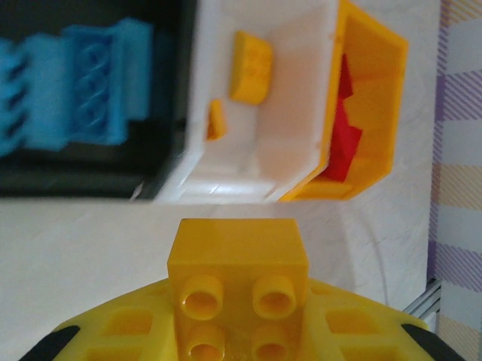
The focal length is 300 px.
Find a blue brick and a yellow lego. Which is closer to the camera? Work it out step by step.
Blue brick: pixel (94, 48), depth: about 17.3 cm
Yellow lego: pixel (253, 52), depth: about 26.8 cm
Comparison: 17.3 < 26.8
Answer: blue brick
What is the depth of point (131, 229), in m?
0.25
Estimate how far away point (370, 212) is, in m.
0.45
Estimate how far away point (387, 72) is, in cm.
32.0
